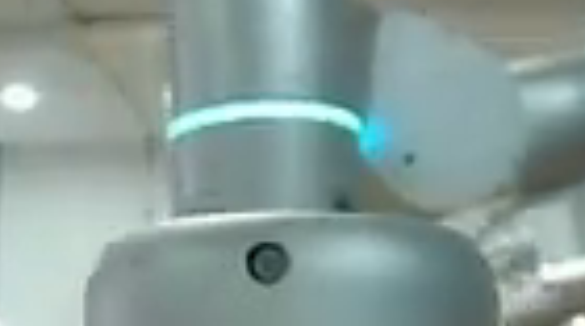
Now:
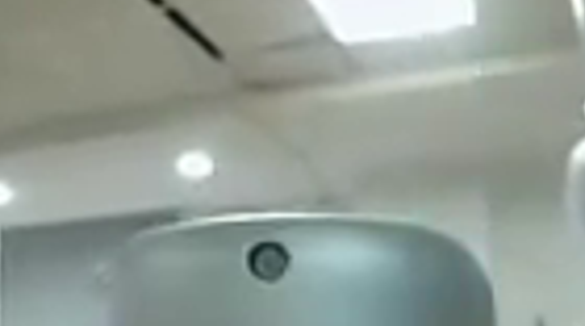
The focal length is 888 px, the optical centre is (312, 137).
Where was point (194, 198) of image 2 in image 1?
[16, 133]
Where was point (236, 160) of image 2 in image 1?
[59, 96]
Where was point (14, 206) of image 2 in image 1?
out of view
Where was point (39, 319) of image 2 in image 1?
out of view
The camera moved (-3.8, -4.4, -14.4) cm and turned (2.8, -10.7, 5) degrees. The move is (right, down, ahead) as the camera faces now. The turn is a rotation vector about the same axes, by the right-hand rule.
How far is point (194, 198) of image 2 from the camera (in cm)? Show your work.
Same point in image 1: (16, 133)
Lens distortion: too large to triangulate
Depth ≈ 548.4 cm
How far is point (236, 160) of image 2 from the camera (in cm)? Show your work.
Same point in image 1: (59, 96)
Lens distortion: too large to triangulate
Depth ≈ 504.3 cm
